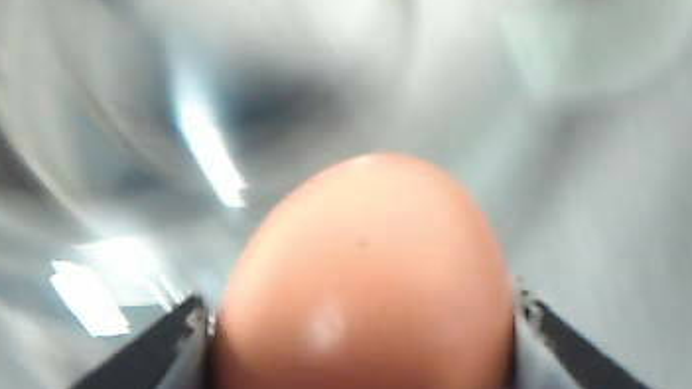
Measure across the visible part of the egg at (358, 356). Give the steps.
Actual span ~ 3.9 cm
Opposite edges: (211, 356), (509, 356)
Span in pixels = 509 - 211 = 298 px
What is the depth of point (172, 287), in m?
0.221
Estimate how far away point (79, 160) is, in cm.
31.7
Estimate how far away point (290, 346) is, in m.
0.107
